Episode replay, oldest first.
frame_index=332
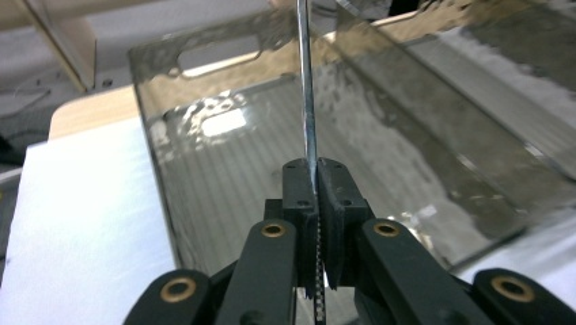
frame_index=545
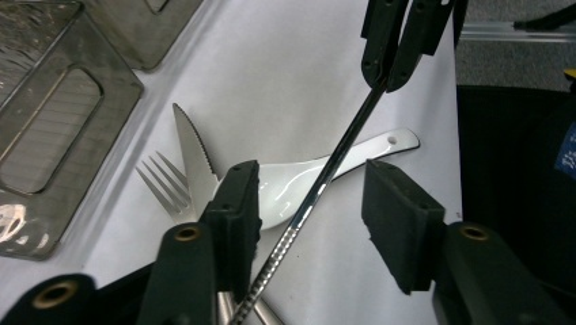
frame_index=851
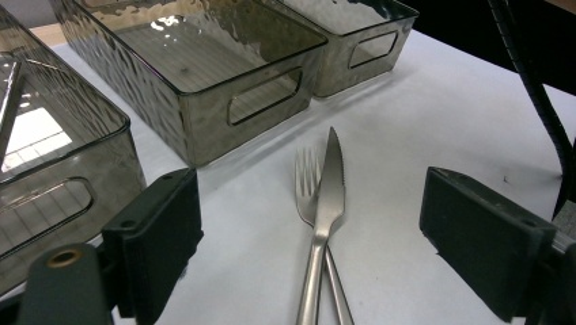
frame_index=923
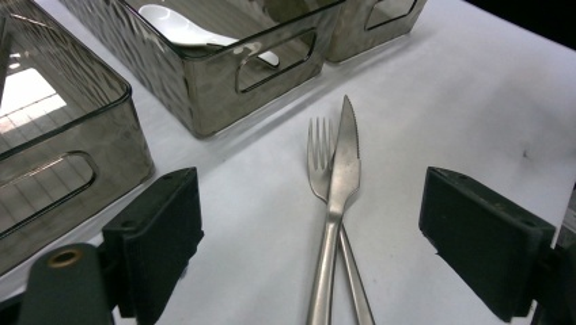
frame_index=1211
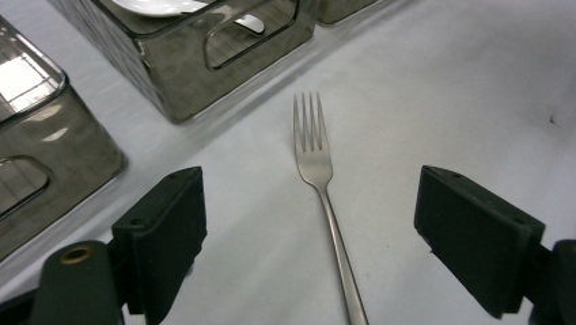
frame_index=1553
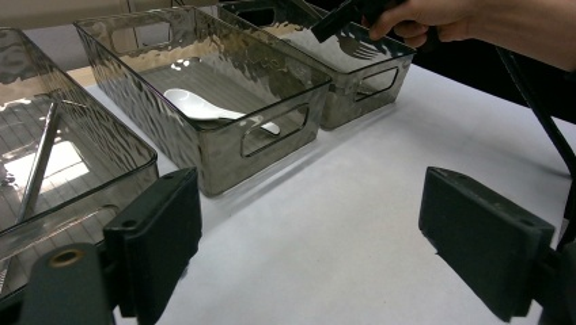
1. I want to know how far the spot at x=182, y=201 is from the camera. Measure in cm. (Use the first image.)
22.6
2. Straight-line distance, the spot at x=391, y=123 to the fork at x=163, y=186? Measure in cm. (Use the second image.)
16.3
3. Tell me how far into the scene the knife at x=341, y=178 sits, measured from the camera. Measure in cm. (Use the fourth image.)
21.6
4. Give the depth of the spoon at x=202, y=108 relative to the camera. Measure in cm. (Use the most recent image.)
33.6
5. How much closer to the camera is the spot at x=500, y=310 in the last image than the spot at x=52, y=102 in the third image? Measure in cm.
19.8
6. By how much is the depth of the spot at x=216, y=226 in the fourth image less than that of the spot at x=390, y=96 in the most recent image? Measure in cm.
21.9
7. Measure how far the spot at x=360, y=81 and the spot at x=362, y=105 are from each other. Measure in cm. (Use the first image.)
1.9
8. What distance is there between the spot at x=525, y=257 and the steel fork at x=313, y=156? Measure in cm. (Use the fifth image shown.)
14.8
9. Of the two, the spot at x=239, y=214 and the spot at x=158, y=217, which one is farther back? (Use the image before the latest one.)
spot at x=239, y=214
